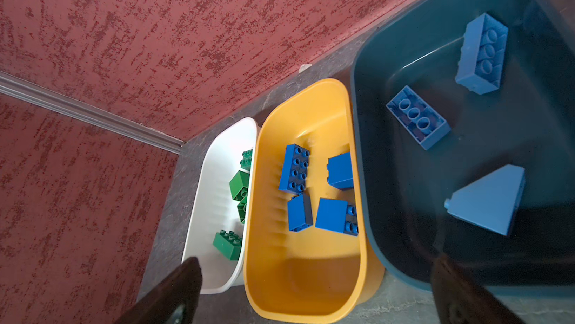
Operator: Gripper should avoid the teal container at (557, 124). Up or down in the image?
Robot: down
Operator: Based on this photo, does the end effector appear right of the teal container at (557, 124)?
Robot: no
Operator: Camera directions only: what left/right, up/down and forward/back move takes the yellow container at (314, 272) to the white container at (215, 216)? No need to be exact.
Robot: left 18 centimetres, up 2 centimetres and forward 15 centimetres
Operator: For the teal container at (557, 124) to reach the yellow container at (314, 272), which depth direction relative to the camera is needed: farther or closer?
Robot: farther
